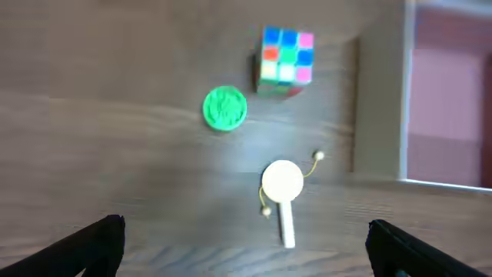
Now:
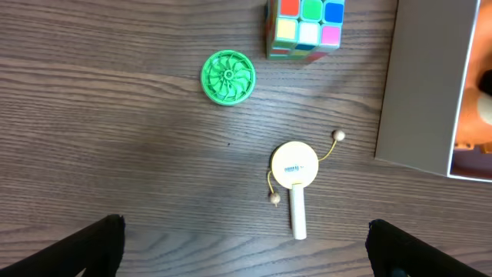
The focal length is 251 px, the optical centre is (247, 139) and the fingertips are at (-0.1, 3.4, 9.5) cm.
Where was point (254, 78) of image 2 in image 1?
[246, 108]
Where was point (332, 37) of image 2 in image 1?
[305, 75]
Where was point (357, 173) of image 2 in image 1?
[337, 187]
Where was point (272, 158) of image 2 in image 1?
[262, 175]
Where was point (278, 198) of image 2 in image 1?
[269, 211]
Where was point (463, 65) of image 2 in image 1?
[401, 99]
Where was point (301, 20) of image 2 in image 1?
[280, 63]
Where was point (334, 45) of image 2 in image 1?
[307, 82]
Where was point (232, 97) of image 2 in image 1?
[228, 124]
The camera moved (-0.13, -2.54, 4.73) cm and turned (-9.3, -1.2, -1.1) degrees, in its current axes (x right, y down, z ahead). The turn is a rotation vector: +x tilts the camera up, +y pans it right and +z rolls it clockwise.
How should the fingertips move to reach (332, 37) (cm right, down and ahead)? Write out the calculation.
Match in image 1: (305, 75)
Lens distortion: small, but the point shifts too little to triangulate reliably
Depth ≈ 20.6 cm
Right of the camera = (x - centre x) · depth / focal length = (332 - 247) · 20.6 / 251 = 7.0 cm
Down from the camera = (y - centre y) · depth / focal length = (37 - 139) · 20.6 / 251 = -8.4 cm
From the fingertips = (right, down, depth) - fingertips = (7.0, -8.4, 20.6) - (-0.1, 3.4, 9.5) = (7.1, -11.8, 11.1) cm
Would the fingertips close on that exact spot? no
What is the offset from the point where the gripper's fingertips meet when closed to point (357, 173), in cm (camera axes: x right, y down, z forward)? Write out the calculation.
Match in image 1: (337, 187)
Lens distortion: small
With the camera's turn undone = (337, 187) rotated by (9.3, 1.2, 1.1) degrees = (341, 148)
Shift in y = 148 - 173 = -25 px
Pixels from centre = 148 - 139 = 9 px
Depth = (focal length · move down - pixels from centre · move ahead) / shift = (251 · (-2.54) - 9 · 4.73) / (-25) = (-637.54 - 42.57) / (-25) = -680.11 / (-25) = 27.2 cm
Right of the camera ≈ 12.1 cm
Down from the camera ≈ 3.7 cm
From the fingertips = (right, down, depth) - fingertips = (12.1, 3.7, 27.2) - (-0.1, 3.4, 9.5) = (12.2, 0.3, 17.7) cm
Would the fingertips close on that exact spot? no
